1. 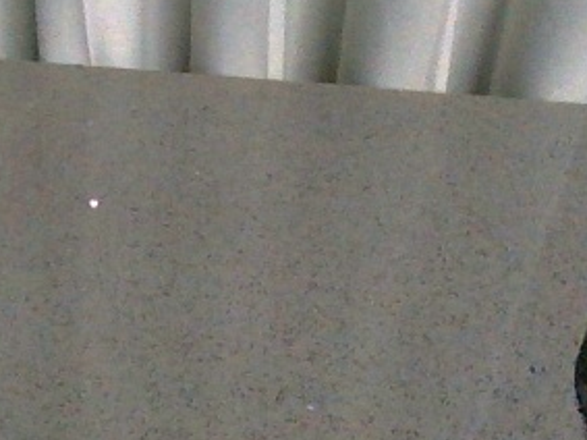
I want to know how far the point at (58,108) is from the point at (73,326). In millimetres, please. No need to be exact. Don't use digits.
Two hundred fifty-nine millimetres
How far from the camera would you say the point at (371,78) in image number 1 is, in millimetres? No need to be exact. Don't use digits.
Seven hundred ten millimetres
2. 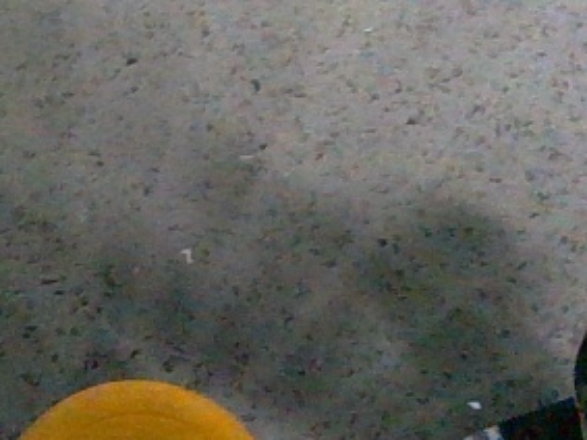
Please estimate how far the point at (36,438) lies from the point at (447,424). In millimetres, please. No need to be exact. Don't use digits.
One hundred nineteen millimetres
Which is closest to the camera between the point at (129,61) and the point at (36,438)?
The point at (36,438)
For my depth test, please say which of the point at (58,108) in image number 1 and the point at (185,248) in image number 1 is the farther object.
The point at (58,108) in image number 1
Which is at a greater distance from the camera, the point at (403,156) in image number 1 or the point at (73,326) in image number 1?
The point at (403,156) in image number 1
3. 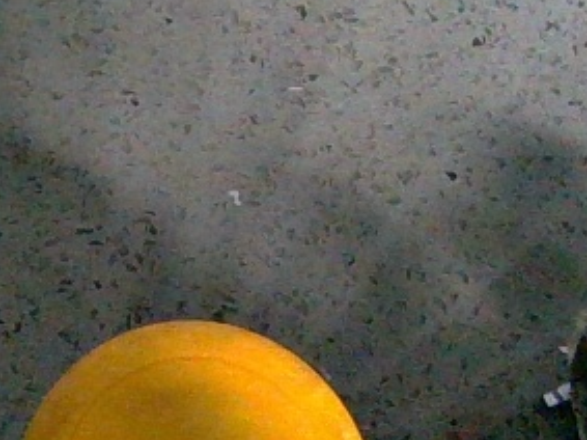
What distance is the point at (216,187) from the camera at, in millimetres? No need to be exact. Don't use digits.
One hundred eighty-three millimetres
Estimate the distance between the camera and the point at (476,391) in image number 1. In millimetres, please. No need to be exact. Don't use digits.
Four hundred thirty-five millimetres
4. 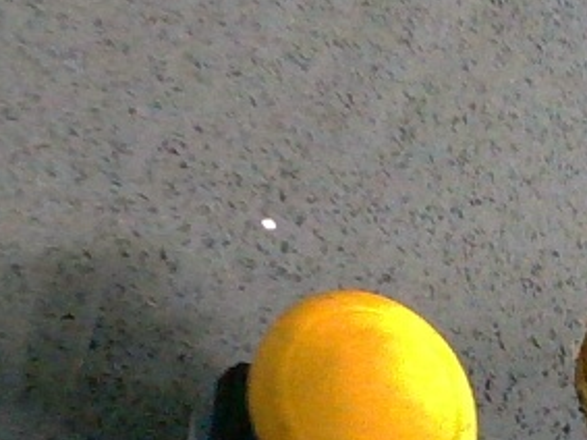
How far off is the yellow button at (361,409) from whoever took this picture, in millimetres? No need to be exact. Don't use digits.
One hundred thirty-five millimetres
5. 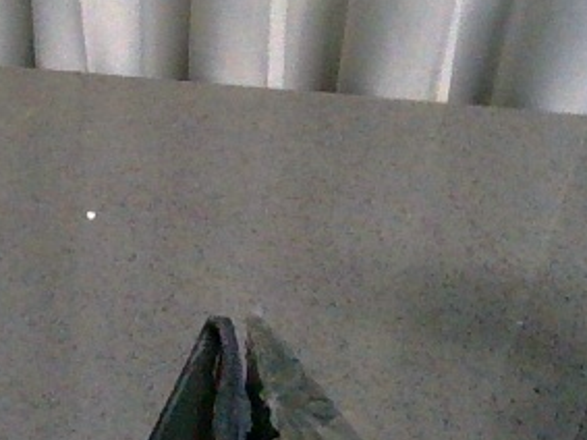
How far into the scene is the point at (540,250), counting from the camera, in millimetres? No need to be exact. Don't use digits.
Five hundred forty-eight millimetres
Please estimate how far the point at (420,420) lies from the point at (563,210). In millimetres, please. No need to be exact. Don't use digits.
Two hundred thirty millimetres
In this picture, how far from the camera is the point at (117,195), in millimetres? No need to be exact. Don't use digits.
Five hundred fifty-three millimetres
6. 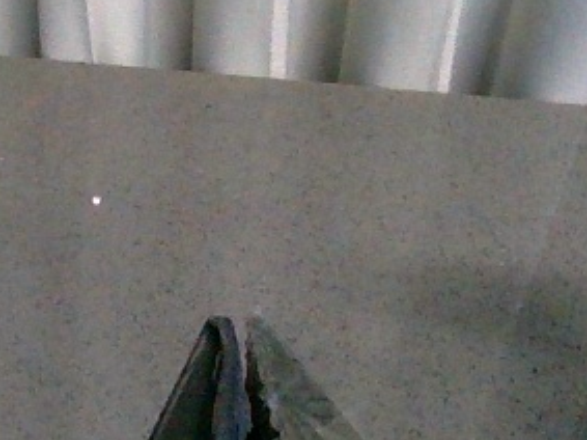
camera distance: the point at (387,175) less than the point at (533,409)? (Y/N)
N
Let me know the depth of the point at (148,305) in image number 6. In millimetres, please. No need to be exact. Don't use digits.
Four hundred sixty-one millimetres
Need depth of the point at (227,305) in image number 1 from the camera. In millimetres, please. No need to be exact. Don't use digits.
Four hundred sixty-nine millimetres
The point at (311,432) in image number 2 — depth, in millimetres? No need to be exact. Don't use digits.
One hundred ninety millimetres
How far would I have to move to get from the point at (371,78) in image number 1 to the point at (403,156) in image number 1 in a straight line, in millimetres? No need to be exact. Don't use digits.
One hundred thirteen millimetres
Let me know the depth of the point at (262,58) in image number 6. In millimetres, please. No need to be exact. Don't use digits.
Six hundred eighty-seven millimetres
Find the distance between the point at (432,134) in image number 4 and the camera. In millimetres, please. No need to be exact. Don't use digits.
Two hundred seventy-one millimetres
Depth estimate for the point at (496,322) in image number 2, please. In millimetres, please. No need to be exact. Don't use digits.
Two hundred thirteen millimetres
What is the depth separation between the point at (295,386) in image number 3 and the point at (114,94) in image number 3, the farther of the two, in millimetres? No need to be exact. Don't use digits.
One hundred two millimetres
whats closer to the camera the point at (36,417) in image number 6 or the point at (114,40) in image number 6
The point at (36,417) in image number 6
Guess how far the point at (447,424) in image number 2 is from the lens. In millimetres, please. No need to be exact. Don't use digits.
One hundred ninety-eight millimetres
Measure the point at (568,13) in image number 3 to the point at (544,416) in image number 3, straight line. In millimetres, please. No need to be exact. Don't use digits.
One hundred five millimetres
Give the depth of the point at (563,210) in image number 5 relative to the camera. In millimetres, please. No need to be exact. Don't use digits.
Five hundred eighty-eight millimetres
